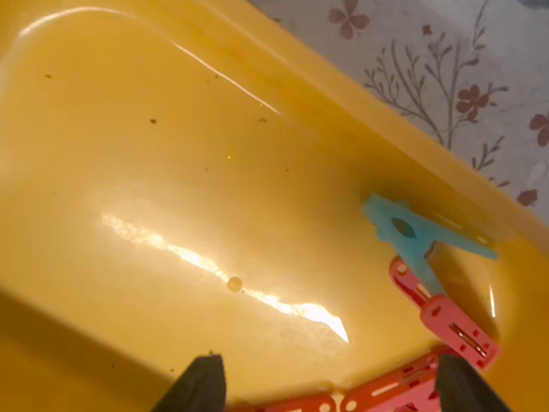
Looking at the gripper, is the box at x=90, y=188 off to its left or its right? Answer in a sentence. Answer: It's left for the box at x=90, y=188.
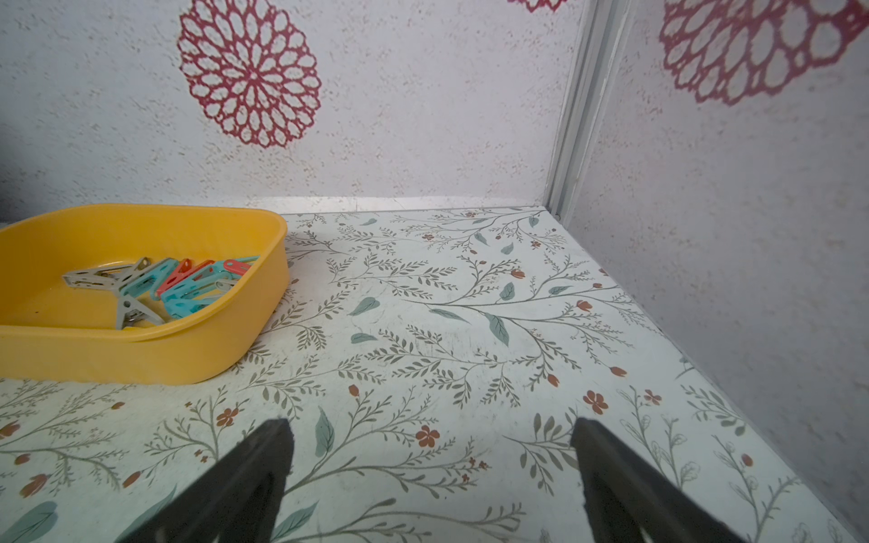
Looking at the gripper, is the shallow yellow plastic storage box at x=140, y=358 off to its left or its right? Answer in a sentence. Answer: It's left for the shallow yellow plastic storage box.
